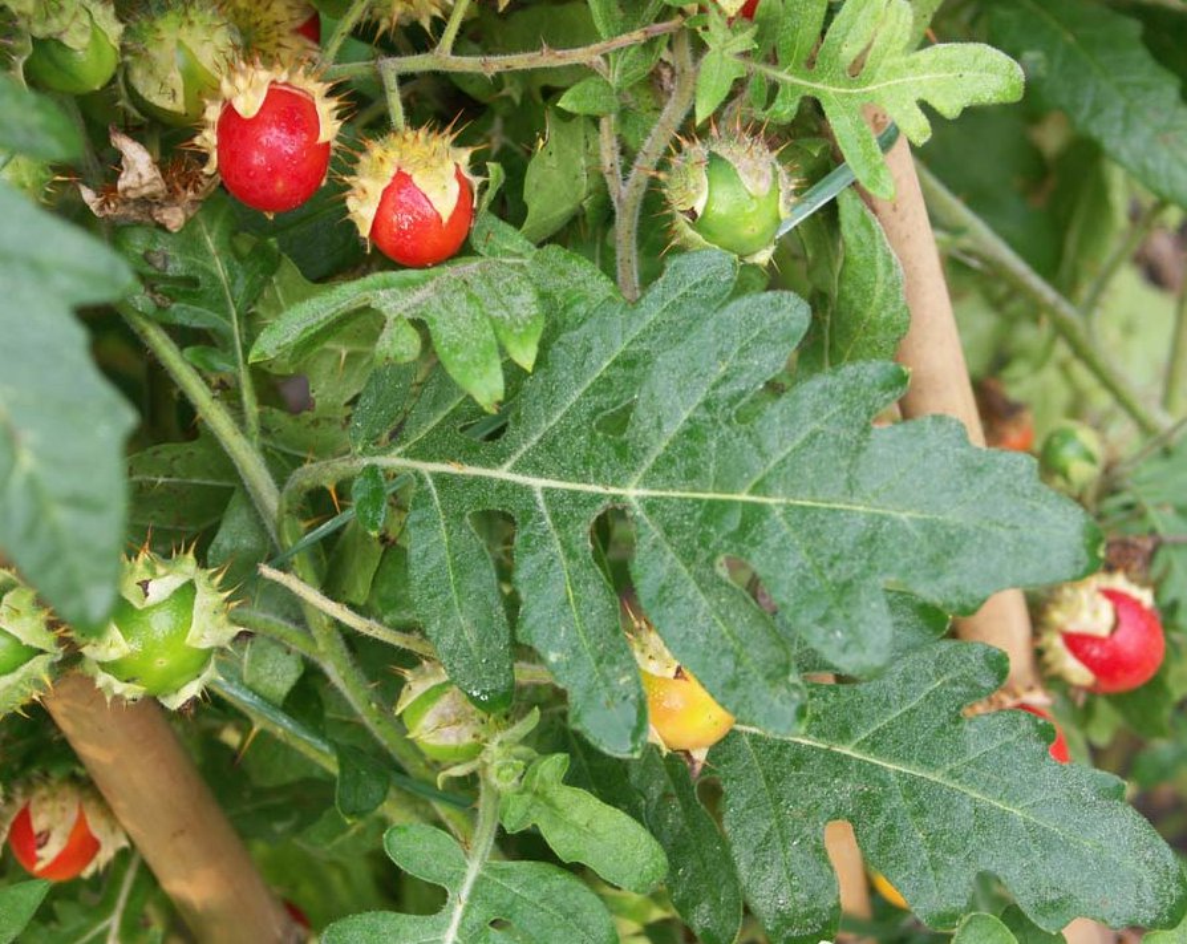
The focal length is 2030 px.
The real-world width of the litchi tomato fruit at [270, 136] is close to 20 mm.
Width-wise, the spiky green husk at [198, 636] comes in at 23 mm.
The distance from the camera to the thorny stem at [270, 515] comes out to 326 mm.
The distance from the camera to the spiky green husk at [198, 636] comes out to 298 mm.
